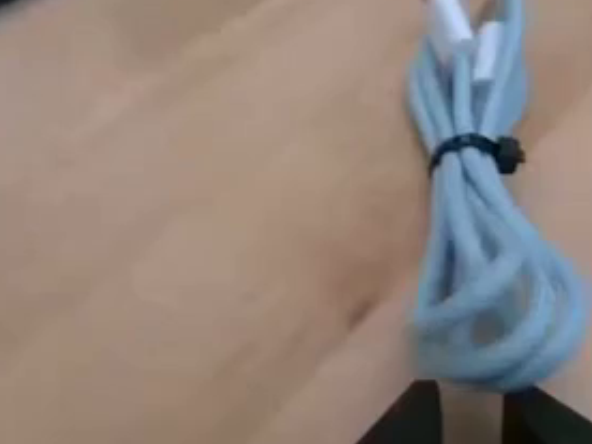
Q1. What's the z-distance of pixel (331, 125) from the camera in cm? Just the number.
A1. 17.0

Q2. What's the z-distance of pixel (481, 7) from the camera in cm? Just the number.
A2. 19.1

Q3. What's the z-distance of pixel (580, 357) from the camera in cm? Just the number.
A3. 11.7

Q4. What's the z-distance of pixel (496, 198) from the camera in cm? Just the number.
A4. 12.4

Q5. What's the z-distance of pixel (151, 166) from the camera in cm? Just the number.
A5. 16.7

